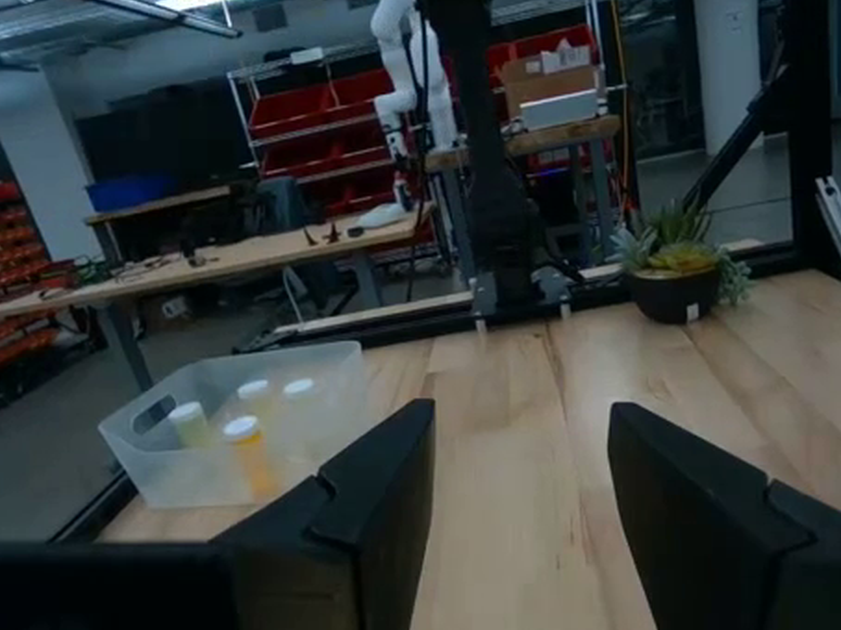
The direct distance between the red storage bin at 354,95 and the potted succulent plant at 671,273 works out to 152.0 in.
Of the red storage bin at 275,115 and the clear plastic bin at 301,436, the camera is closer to the clear plastic bin.
